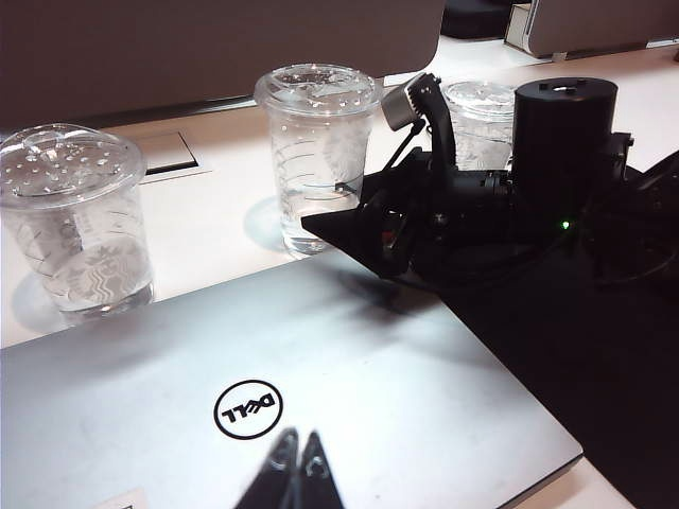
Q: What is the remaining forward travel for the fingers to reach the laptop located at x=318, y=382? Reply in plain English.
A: 16.3 cm ahead.
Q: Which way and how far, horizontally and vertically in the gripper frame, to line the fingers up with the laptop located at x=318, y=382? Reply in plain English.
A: Shift 1.1 cm to the left and 13.8 cm down.
